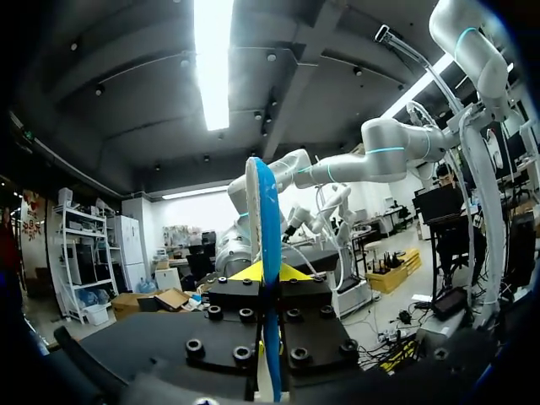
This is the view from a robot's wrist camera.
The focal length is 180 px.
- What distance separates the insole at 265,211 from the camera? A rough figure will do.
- Approx. 0.1 m
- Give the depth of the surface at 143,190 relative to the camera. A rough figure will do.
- Approx. 4.1 m
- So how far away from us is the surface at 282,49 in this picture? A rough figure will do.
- Approx. 1.9 m
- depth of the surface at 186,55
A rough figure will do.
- Approx. 1.6 m
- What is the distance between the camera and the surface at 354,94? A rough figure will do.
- Approx. 3.0 m
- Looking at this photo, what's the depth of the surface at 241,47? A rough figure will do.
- Approx. 1.8 m
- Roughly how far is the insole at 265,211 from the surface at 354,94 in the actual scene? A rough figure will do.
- Approx. 4.1 m
